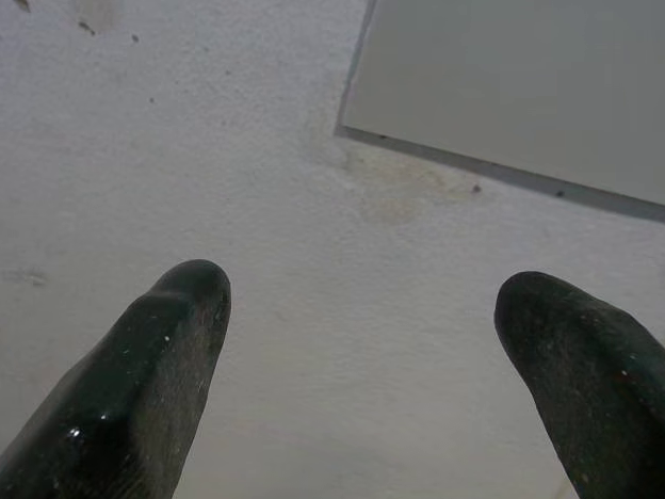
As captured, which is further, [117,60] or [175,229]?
[175,229]

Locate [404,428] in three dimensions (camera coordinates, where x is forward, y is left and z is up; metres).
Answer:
(0.358, -0.060, -0.148)

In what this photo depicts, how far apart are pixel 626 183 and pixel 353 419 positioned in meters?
0.259

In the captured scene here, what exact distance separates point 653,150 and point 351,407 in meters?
0.270

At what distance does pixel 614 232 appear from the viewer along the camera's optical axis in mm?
267

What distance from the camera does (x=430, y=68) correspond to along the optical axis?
0.227 meters

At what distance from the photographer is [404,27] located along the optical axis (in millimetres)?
218

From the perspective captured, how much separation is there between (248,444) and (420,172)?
27.8cm

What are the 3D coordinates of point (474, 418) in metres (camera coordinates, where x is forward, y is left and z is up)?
(0.348, -0.115, -0.136)

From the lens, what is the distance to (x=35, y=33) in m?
0.231

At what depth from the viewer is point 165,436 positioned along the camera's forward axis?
0.223ft

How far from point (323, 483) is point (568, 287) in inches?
14.84

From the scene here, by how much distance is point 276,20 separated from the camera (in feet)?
0.726

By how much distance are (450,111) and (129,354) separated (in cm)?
21.7

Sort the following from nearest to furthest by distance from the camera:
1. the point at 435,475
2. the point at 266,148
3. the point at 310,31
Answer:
the point at 310,31 → the point at 266,148 → the point at 435,475

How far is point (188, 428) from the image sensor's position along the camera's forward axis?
7.9 cm

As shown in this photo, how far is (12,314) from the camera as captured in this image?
0.325m

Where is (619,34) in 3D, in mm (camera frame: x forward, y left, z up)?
(214, -143, 107)

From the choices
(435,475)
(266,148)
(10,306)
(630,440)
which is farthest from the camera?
(435,475)

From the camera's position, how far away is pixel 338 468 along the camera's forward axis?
0.387m

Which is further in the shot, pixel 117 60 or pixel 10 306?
pixel 10 306

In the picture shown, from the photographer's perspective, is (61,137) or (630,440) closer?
(630,440)

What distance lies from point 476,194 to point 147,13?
0.207 metres
